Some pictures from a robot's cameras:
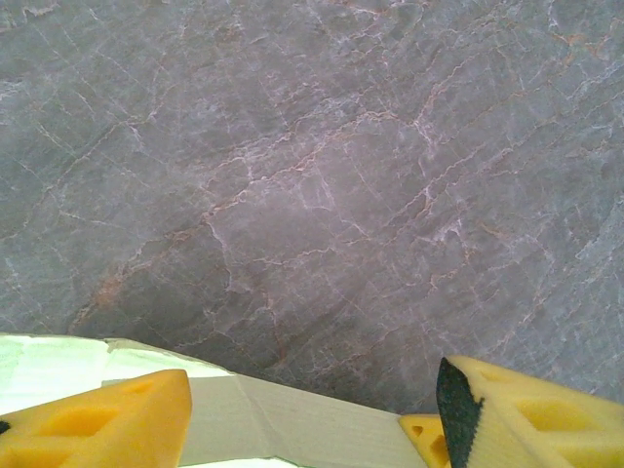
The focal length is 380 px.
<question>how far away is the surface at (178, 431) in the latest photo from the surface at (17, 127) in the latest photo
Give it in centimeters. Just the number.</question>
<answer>17.7</answer>
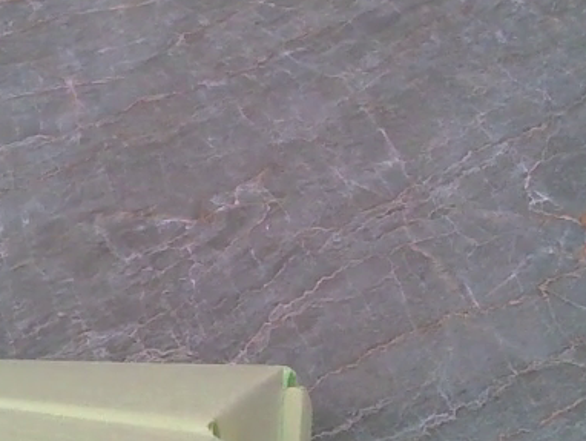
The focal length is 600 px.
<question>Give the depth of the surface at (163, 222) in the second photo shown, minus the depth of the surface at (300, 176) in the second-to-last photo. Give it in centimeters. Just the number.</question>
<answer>4.0</answer>
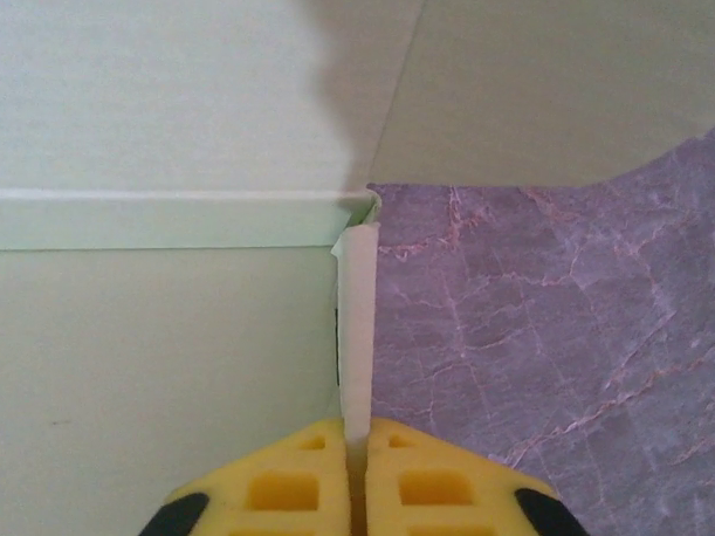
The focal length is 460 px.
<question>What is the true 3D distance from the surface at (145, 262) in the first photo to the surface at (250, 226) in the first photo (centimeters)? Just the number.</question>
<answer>5.8</answer>
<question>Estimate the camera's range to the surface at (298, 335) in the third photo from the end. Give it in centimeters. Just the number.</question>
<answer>22.6</answer>
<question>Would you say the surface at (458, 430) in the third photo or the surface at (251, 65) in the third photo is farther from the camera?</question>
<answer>surface at (458, 430) in the third photo</answer>
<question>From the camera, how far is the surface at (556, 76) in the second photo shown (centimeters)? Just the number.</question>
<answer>30.4</answer>
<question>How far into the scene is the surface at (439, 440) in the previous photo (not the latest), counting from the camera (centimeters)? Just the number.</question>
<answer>20.1</answer>
